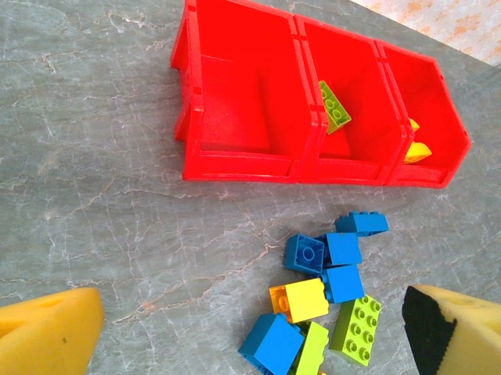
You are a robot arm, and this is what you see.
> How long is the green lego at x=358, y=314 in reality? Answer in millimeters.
60mm
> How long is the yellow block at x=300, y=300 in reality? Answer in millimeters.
48mm
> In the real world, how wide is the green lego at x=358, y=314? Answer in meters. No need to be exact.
0.04m
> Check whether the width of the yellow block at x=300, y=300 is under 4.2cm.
Yes
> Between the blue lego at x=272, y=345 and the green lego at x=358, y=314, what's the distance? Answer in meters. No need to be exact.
0.10m
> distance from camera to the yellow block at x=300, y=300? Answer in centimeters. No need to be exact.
27cm
